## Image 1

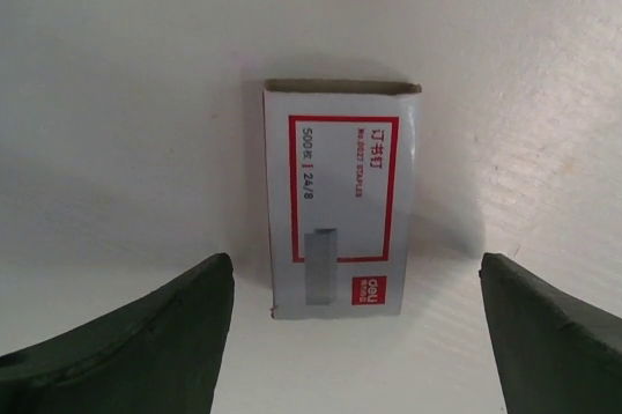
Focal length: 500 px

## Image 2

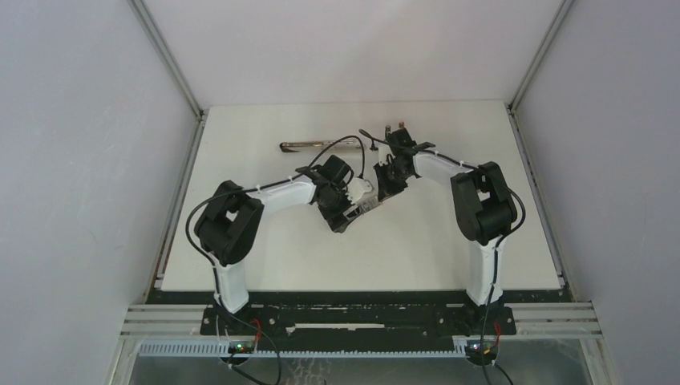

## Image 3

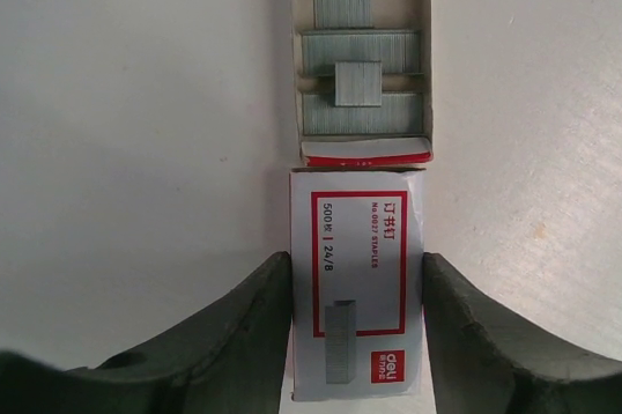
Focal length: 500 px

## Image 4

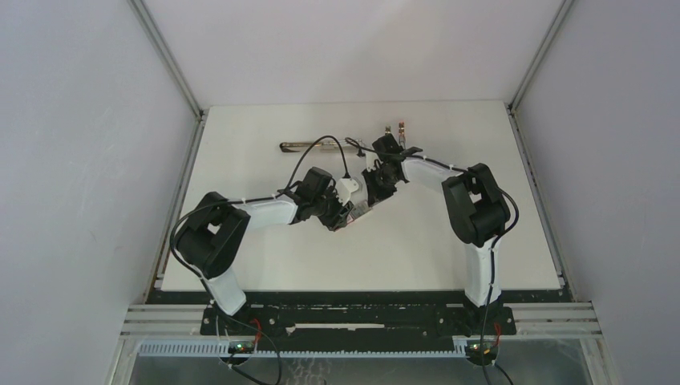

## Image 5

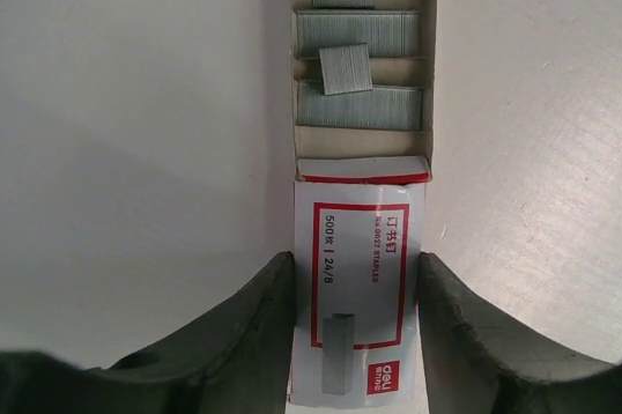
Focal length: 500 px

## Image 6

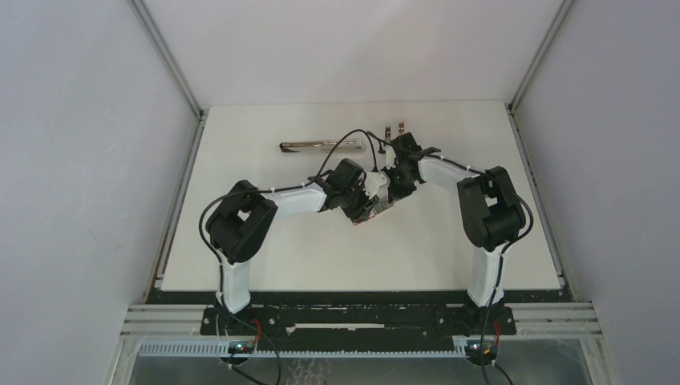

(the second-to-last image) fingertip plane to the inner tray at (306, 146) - 0.9 inches
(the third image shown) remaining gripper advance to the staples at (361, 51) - 1.8 inches
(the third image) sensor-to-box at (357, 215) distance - 5.4 inches
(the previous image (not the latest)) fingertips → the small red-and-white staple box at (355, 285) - 0.4 inches
